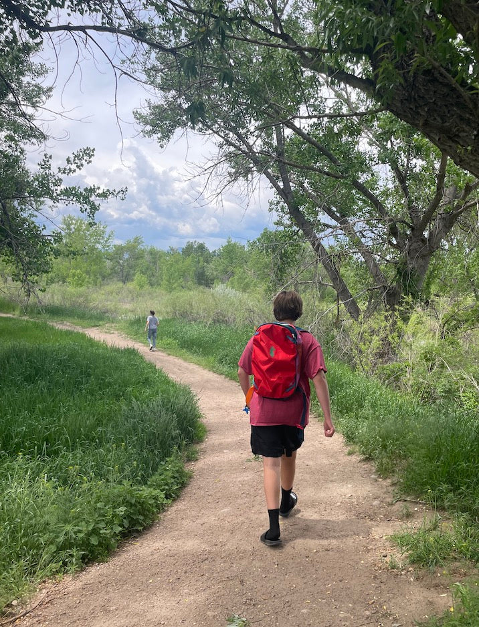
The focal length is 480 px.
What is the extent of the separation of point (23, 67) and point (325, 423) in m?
11.3

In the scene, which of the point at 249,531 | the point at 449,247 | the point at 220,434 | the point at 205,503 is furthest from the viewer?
the point at 449,247

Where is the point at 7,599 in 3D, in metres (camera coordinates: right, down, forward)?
(-1.45, 1.80, 3.00)

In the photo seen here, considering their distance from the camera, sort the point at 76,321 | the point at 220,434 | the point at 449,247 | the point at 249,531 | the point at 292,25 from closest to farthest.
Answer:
the point at 249,531
the point at 220,434
the point at 292,25
the point at 449,247
the point at 76,321

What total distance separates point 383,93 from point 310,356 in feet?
6.37

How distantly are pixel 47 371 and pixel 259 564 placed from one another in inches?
251

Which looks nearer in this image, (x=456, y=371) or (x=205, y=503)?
(x=205, y=503)

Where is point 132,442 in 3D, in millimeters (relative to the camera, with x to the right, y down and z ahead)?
(-1237, 1493, 5555)

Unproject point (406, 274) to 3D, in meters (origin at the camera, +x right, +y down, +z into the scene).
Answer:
(3.71, -0.87, 10.65)

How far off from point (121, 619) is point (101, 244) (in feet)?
164

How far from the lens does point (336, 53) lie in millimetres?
3607

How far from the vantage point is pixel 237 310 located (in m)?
21.8

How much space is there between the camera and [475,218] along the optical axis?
10562 millimetres

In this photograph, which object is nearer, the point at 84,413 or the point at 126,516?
the point at 126,516

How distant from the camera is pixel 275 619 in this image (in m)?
2.73

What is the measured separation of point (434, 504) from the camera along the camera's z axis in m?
3.89

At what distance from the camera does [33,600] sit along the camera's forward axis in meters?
3.08

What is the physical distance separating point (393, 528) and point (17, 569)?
9.08ft

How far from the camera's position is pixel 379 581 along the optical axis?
9.97 ft

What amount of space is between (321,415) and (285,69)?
17.5 feet

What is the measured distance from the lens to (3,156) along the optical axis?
9703mm

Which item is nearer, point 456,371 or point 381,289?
point 456,371

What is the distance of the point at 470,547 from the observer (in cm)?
318
